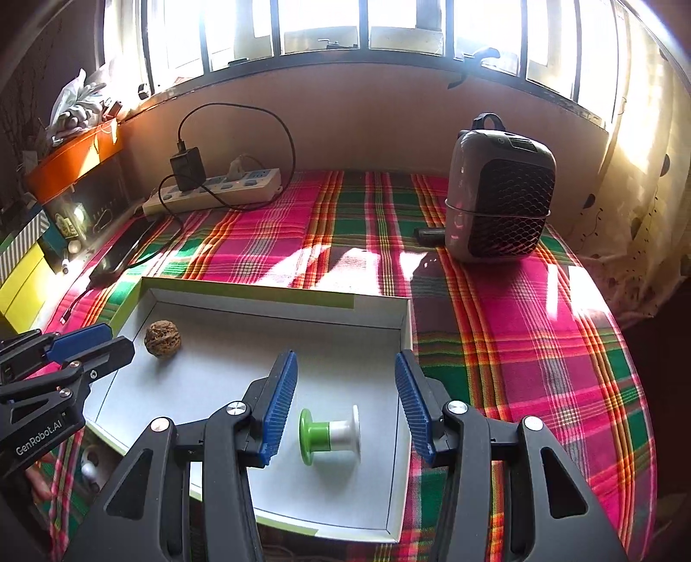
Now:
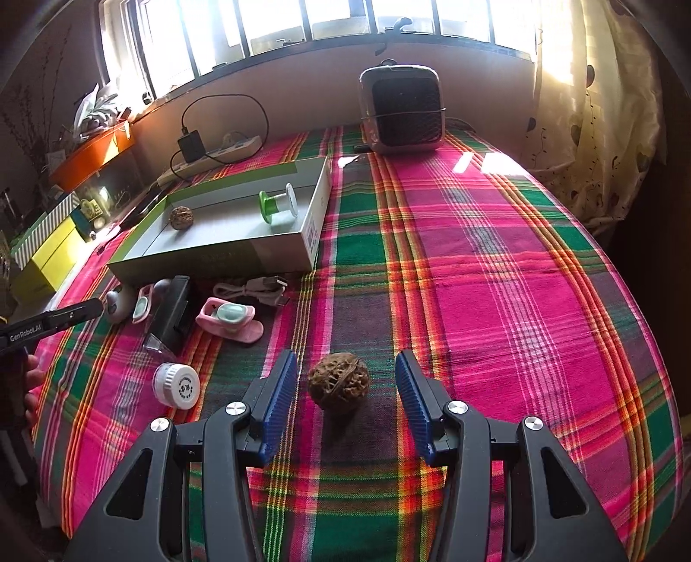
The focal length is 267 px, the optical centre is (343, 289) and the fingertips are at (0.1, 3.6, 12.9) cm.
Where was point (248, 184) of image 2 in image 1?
[267, 300]
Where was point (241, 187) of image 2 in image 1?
[256, 300]
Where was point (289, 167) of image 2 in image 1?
[341, 298]
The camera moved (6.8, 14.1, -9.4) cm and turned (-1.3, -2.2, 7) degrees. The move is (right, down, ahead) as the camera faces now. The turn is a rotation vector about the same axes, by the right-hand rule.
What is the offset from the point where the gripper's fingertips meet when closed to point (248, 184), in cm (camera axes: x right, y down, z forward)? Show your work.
In image 1: (267, 300)
Lens distortion: too large to triangulate
Depth by eye ≈ 29.2 cm
Right of the camera ≈ -11.6 cm
Down from the camera ≈ -12.8 cm
From the fingertips = (right, down, depth) − fingertips = (-11.6, -12.8, 29.2) − (0.1, 3.6, 12.9) = (-11.7, -16.4, 16.3) cm
Between the fingers? no
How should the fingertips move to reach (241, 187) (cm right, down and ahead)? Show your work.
In image 1: (256, 300)
Lens distortion: too large to triangulate
Depth by eye ≈ 29.6 cm
Right of the camera ≈ -12.7 cm
Down from the camera ≈ -12.7 cm
From the fingertips = (right, down, depth) − fingertips = (-12.7, -12.7, 29.6) − (0.1, 3.6, 12.9) = (-12.8, -16.3, 16.7) cm
Between the fingers? no
